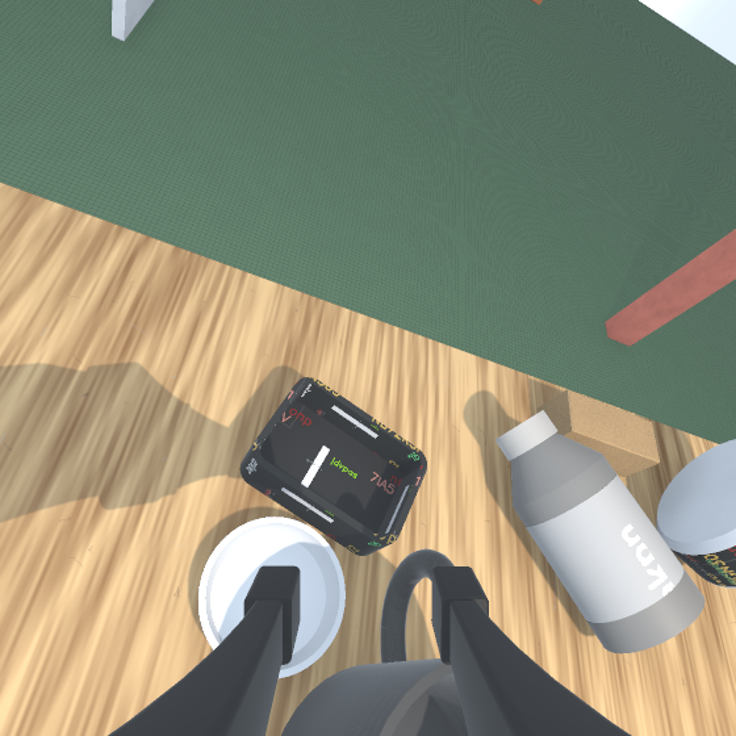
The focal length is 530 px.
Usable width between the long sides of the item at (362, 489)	4.4cm
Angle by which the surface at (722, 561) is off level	89°
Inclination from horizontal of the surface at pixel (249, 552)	0°
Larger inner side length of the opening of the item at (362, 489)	6.7cm
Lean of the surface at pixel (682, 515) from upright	0°
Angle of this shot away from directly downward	39°
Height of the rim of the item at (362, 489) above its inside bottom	2.0cm
